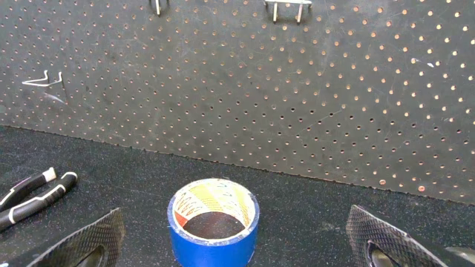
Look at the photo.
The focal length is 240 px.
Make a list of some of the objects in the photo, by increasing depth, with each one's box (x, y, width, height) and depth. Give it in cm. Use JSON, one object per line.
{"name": "black-handled pliers", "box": [0, 168, 77, 63], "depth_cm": 27.3}
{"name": "blue tape roll", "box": [167, 178, 93, 89], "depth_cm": 27.5}
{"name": "black pegboard", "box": [0, 0, 475, 203], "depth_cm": 30.1}

